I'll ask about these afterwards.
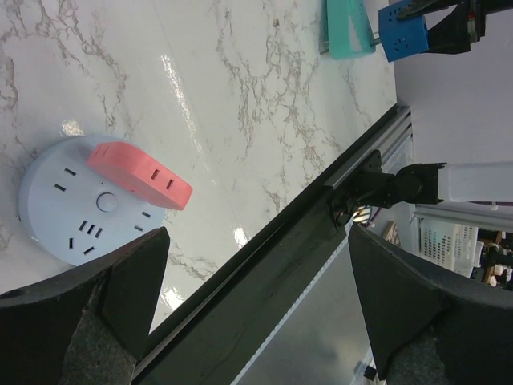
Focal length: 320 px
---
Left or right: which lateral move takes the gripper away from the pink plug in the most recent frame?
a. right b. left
a
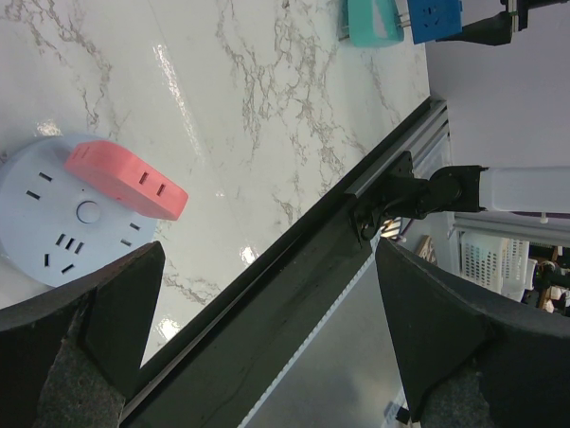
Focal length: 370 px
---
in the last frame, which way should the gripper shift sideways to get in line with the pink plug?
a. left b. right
a
